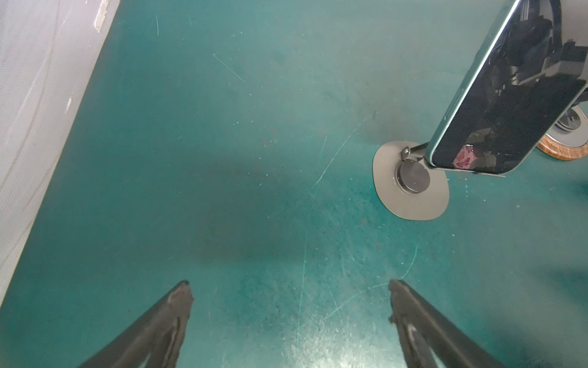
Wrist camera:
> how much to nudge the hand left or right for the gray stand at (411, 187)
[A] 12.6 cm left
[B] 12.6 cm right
B
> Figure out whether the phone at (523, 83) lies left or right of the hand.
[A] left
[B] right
B
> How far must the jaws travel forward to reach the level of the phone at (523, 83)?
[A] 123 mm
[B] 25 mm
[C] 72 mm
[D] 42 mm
C
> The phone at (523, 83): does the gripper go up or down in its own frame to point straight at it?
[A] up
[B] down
A
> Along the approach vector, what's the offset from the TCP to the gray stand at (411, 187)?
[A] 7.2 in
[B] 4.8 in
B
